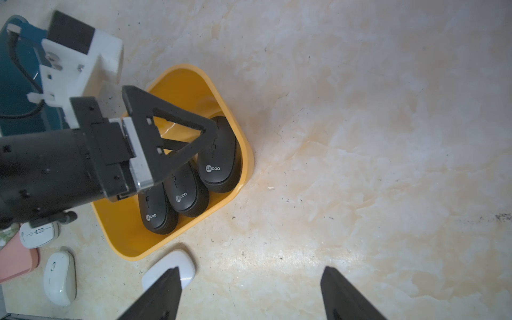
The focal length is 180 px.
the matte black mouse near (x=159, y=216) axial distance ahead of gripper (millimeters)	132
depth reading for the yellow plastic box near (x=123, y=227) (millimeters)	257
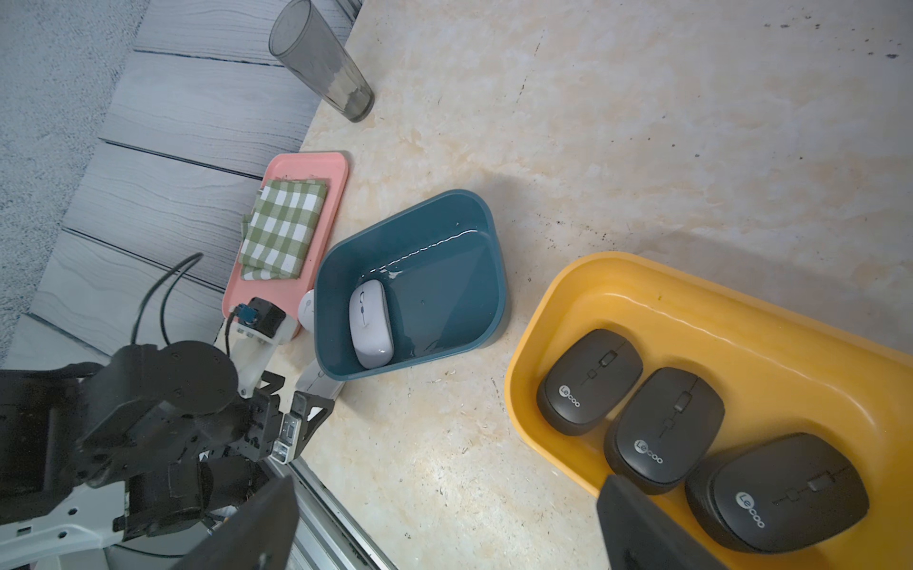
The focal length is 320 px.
the blue bin near (x=429, y=252) axial distance ahead of gripper (millimeters)	328
depth reading for the yellow bin near (x=794, y=375) (millimeters)	237
